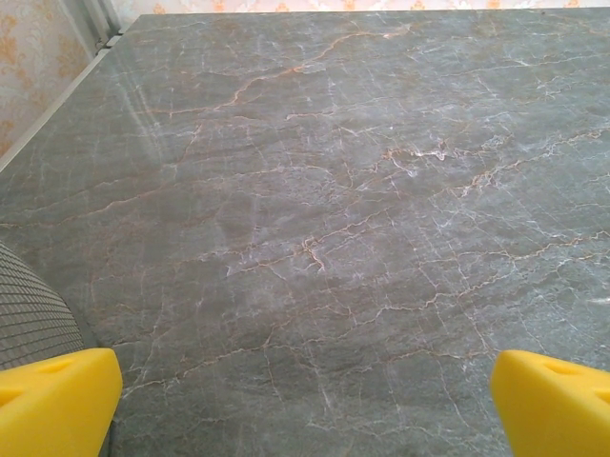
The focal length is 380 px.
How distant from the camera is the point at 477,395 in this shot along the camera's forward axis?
15.1 centimetres

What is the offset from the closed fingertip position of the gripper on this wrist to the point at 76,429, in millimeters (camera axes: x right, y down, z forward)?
(-48, 7, -16)

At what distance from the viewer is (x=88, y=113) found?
299 mm

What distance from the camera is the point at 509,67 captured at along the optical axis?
0.297 m

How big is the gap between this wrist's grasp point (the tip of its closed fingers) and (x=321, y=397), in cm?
7.1

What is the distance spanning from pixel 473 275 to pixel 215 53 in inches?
11.60

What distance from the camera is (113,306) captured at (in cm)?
18.9

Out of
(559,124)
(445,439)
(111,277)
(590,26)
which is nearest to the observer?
(445,439)

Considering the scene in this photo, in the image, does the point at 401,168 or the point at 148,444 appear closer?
the point at 148,444

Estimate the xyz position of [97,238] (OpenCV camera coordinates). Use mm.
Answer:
(-118, 5, 217)

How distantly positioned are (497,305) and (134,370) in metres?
0.169

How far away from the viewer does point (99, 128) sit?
0.286 m

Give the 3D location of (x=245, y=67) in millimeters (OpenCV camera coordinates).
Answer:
(-48, -142, 326)

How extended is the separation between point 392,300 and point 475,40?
27.1cm

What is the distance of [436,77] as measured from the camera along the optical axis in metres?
0.295

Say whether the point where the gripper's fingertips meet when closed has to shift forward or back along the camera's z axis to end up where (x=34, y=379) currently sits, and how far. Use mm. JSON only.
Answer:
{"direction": "back", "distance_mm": 20}

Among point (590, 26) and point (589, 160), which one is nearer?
point (589, 160)

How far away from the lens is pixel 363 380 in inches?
6.23

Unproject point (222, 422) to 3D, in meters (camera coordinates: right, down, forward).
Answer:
(-0.032, 0.079, 0.152)

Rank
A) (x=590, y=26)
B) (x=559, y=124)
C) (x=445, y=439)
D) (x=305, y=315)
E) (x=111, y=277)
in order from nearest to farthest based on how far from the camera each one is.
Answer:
1. (x=445, y=439)
2. (x=305, y=315)
3. (x=111, y=277)
4. (x=559, y=124)
5. (x=590, y=26)

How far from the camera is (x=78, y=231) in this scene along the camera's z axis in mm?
222

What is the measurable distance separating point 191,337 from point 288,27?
1.043 ft

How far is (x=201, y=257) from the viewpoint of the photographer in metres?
0.204

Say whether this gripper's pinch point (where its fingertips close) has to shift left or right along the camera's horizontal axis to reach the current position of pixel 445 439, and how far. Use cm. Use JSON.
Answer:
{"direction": "right", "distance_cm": 5.5}

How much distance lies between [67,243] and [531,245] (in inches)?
10.12

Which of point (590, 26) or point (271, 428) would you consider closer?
point (271, 428)

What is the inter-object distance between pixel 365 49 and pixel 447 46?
71mm
